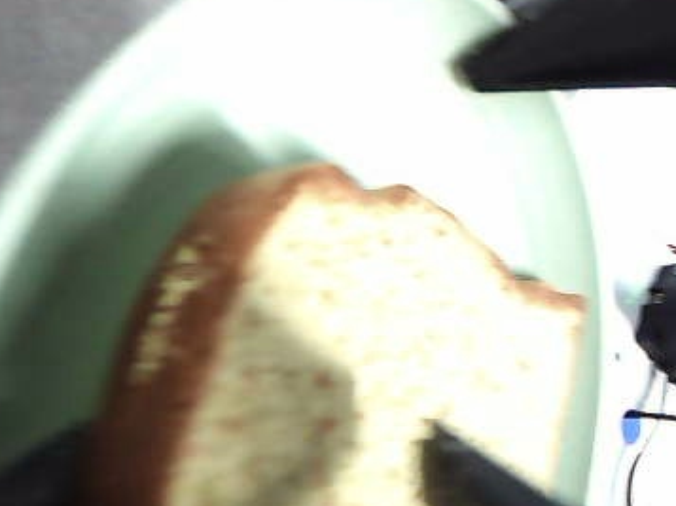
**Question:** To grab the plate seen at 315,52, do I steer left or right? Use a full sentence.
**Answer:** To bring the tool in line with the plate seen at 315,52, nudge it right.

**Question:** Along the approach direction, how far is the plate seen at 315,52 past the fingertips? Report lengths in mm. No need to be exact. Use a full sentence.
**Answer:** Along the tool axis, the plate seen at 315,52 sits beyond the tool tip by 53 mm.

